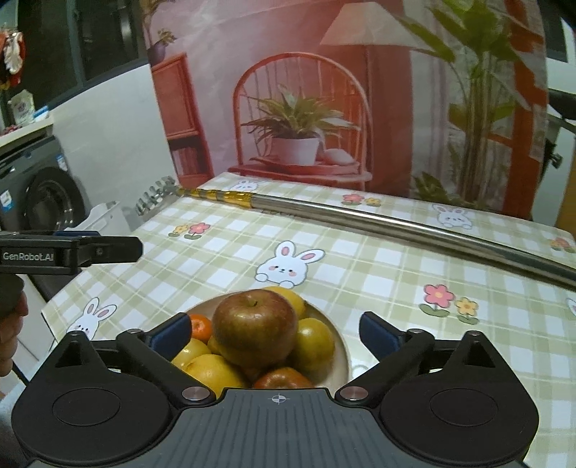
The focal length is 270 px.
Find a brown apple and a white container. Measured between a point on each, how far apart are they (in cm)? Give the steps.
Brown apple: at (255, 325), depth ~ 17.9 cm
White container: at (107, 218), depth ~ 109.7 cm
Gap in the image plane ~ 82.1 cm
Depth gap = 109.7 - 17.9 = 91.8 cm
Straight-line distance = sqrt(gap in the image plane**2 + depth gap**2) = sqrt(82.1**2 + 91.8**2) = 123.2 cm
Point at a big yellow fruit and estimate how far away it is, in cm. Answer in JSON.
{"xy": [212, 371], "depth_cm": 18.2}
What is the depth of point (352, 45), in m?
0.49
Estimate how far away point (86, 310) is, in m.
0.34
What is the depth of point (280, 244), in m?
0.41
